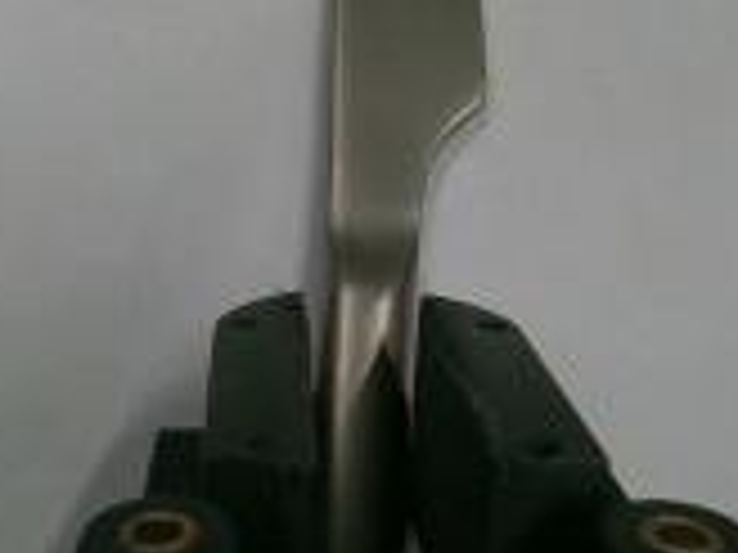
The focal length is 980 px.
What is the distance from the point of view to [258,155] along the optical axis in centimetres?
12.7

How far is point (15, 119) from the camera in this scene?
0.408 ft

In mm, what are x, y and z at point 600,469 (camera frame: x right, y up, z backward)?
(17, -15, -75)

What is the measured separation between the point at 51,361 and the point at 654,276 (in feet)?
0.25

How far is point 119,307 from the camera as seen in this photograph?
0.12 meters

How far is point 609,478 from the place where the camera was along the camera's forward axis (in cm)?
7.6

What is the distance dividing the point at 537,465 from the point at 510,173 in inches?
2.52

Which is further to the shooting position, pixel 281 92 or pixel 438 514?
pixel 281 92

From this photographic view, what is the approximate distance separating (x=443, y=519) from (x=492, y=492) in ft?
0.04

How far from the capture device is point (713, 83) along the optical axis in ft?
0.47

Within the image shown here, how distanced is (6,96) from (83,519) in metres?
0.06

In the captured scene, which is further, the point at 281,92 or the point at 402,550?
the point at 281,92

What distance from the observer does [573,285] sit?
126 mm

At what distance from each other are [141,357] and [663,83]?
3.24 inches

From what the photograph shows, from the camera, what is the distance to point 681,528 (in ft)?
0.24

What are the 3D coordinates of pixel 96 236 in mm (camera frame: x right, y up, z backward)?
(-34, 5, -119)

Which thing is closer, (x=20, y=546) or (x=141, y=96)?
(x=20, y=546)

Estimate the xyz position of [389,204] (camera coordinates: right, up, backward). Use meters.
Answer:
(0.002, 0.008, -0.109)

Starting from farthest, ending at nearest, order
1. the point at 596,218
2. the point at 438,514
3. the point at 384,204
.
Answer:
the point at 596,218 → the point at 384,204 → the point at 438,514

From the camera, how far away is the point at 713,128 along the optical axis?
0.14m

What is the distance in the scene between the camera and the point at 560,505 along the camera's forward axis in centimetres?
7.5

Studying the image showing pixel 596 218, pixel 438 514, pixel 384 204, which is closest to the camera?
pixel 438 514
